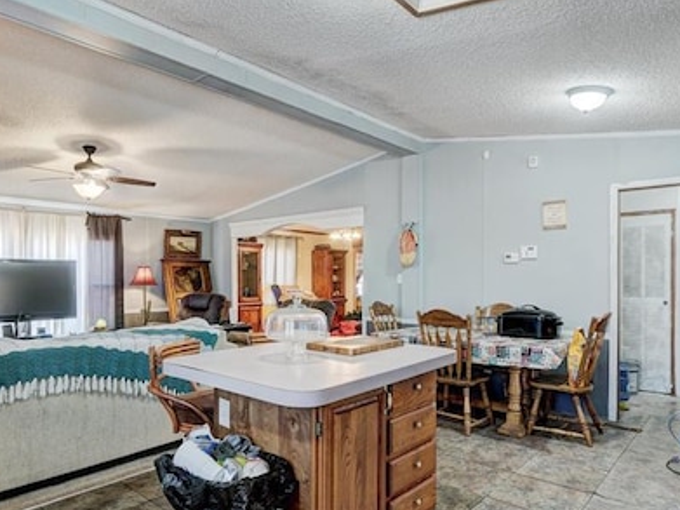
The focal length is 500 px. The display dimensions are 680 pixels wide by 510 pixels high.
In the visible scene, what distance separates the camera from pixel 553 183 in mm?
4776

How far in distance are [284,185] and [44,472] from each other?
499 centimetres

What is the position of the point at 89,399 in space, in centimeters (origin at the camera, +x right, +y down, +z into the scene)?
(-149, 86, 285)

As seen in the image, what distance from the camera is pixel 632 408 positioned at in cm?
483

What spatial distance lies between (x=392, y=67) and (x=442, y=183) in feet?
7.23

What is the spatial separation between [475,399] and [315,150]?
311cm

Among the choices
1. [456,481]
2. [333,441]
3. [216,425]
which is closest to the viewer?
[333,441]

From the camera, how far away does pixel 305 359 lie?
2085 millimetres

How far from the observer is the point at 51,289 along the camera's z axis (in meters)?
5.51

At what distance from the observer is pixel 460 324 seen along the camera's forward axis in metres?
3.87

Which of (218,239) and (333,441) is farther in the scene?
(218,239)

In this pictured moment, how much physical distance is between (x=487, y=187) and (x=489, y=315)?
125 cm

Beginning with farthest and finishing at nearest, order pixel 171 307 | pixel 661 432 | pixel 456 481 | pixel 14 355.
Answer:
pixel 171 307 > pixel 661 432 > pixel 456 481 > pixel 14 355

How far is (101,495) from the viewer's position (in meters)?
2.64

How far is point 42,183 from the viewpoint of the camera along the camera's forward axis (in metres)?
5.82

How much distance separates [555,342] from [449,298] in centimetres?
134

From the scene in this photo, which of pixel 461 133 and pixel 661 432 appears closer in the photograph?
pixel 661 432

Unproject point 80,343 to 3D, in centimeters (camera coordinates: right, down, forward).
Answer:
(-153, 53, 284)

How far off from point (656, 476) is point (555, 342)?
44.0 inches

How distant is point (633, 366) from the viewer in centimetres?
533

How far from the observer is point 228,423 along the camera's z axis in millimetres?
1943

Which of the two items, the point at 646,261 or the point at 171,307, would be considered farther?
the point at 171,307

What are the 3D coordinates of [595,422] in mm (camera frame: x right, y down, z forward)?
(1959, 1301, 4005)
